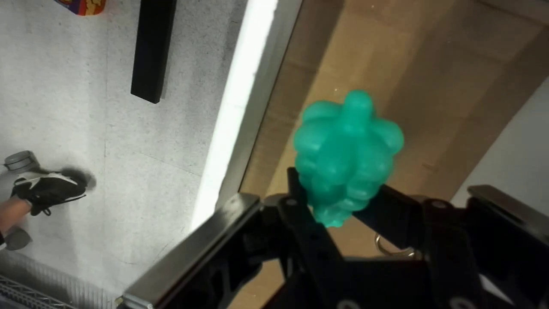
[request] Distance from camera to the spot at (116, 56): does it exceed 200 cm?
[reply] no
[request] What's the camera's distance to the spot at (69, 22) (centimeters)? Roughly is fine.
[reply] about 77 cm
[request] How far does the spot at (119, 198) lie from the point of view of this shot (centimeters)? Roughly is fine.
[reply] about 100 cm
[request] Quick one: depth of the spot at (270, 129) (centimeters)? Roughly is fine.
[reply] about 22 cm
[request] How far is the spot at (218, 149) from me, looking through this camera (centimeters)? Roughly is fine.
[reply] about 15 cm
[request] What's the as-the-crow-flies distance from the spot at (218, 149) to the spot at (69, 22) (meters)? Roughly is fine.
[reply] about 0.84 m
